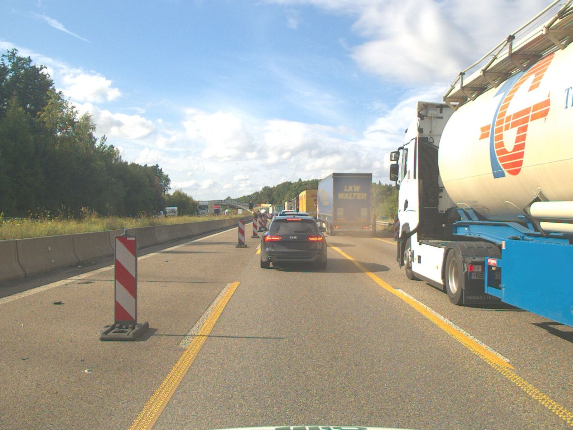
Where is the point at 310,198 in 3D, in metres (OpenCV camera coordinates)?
(2.67, -1.75, 64.84)

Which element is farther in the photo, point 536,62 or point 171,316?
point 171,316

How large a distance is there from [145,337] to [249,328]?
1.43m

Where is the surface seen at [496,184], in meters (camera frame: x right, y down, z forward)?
(3.13, -0.43, 8.60)

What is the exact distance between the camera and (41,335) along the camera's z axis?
23.4 ft

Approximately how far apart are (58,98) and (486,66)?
71.9 m

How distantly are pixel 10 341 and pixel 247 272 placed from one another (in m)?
8.48

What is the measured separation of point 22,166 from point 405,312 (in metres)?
60.8

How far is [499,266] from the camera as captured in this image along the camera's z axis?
27.0ft

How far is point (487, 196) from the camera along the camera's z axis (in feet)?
30.5

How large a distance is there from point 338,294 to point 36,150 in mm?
67029

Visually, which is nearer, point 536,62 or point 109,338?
point 109,338

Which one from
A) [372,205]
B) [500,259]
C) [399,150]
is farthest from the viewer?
[372,205]

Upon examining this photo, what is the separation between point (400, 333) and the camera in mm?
7443

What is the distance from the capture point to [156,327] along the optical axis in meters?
7.74

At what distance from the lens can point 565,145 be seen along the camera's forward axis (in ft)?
20.4

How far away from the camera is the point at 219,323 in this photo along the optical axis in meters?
8.10

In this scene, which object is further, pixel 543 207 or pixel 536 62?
pixel 536 62

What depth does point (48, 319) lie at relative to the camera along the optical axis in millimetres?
8259

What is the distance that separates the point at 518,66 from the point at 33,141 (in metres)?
63.6

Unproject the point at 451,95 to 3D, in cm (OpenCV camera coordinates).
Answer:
(306, -211, 1071)

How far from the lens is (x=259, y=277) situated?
44.6 feet

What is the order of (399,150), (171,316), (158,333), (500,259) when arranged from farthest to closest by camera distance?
(399,150) > (171,316) > (500,259) > (158,333)
